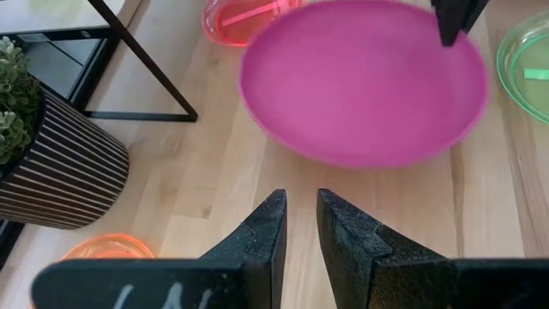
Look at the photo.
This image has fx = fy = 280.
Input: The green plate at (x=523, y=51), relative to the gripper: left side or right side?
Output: Right, as far as I can tell.
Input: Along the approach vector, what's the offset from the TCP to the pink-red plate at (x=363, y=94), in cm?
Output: 13.9 centimeters or so.
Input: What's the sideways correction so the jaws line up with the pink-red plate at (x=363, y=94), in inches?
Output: That's 2.4 inches to the right.
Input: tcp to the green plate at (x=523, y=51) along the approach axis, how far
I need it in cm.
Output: Roughly 21.2 centimeters ahead of the tips.
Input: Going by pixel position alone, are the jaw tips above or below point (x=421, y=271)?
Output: In the image, the jaw tips are above point (x=421, y=271).
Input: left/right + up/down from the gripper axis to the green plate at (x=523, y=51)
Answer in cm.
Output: Move 24.7 centimeters to the right and 6.1 centimeters up.
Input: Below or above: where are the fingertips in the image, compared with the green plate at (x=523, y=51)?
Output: In the image, the fingertips are below the green plate at (x=523, y=51).
